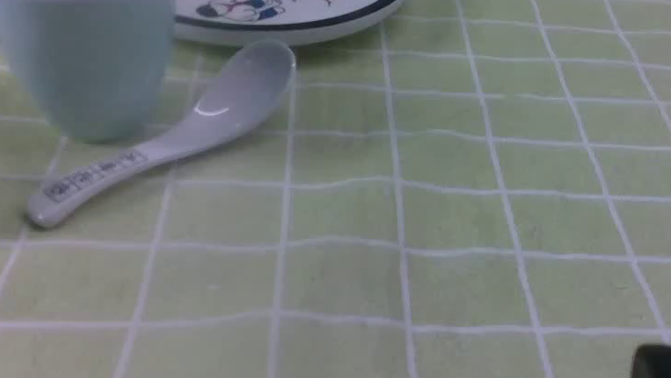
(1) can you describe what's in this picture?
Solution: a white spoon lies on a green tablecloth with a white grid pattern, next to a pale blue cup and part of a white plate with a dark rim and a cartoon design.
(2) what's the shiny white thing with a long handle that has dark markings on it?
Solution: it's a white soup spoon with a printed handle.
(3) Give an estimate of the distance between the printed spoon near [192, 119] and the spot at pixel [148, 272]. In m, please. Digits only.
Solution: 0.089
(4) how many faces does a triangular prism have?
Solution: five faces
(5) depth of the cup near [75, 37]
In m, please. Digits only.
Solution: 0.320
